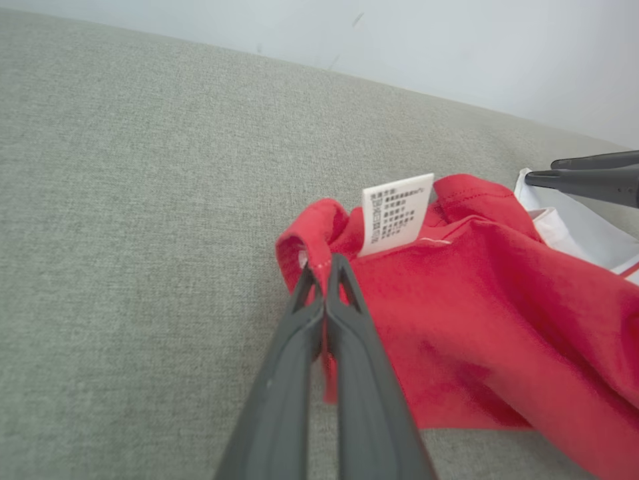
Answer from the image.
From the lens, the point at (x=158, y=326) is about 12 centimeters away.
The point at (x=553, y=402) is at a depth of 12 centimeters.
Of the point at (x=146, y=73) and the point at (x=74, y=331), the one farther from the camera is the point at (x=146, y=73).
